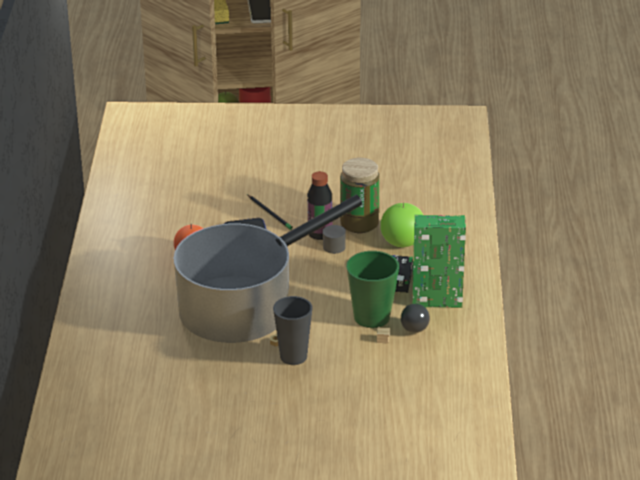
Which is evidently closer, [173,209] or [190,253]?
[190,253]

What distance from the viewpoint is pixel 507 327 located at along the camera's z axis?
4538 millimetres

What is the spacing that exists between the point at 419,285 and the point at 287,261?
0.788 ft

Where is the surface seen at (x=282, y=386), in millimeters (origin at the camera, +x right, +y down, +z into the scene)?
(-63, 245, 3162)

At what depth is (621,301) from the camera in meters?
4.621

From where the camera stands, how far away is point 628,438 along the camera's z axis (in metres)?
4.202

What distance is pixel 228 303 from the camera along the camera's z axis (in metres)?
3.209

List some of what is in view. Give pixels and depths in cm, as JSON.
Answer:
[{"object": "box", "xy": [439, 260], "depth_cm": 328.0}, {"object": "cylinder", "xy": [334, 239], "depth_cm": 345.8}]

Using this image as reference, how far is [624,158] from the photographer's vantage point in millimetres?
5156

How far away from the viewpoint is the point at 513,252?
479.4 cm

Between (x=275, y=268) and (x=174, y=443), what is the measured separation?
1.474 feet

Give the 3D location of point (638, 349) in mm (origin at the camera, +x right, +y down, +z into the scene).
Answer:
(752, 259, 4464)

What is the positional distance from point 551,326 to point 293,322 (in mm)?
1521

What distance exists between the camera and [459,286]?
130.34 inches

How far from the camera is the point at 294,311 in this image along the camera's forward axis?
126.21 inches

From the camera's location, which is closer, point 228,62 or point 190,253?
point 190,253

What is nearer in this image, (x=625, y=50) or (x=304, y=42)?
(x=304, y=42)

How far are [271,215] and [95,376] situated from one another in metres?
0.558
